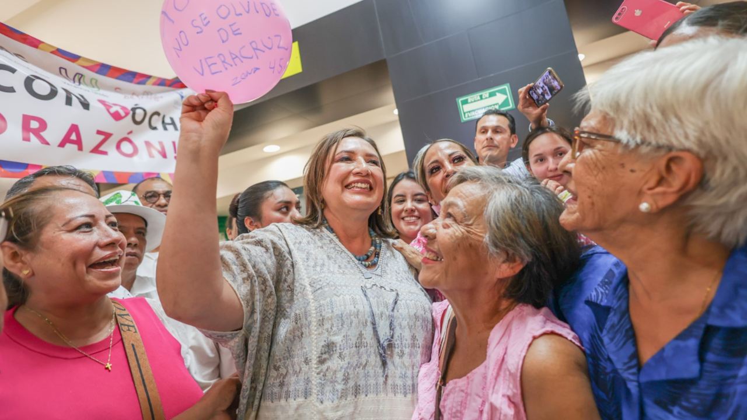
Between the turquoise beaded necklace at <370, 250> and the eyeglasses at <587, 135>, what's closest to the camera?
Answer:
the eyeglasses
